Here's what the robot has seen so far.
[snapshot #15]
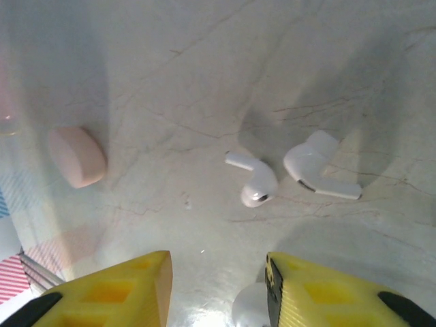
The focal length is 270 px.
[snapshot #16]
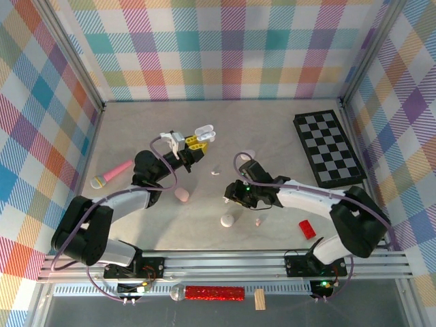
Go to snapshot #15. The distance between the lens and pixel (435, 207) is 9 centimeters.
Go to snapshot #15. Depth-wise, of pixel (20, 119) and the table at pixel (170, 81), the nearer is the table at pixel (170, 81).
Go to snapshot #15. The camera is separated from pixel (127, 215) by 23 centimeters.
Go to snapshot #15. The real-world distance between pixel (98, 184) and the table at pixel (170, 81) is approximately 14 centimeters.
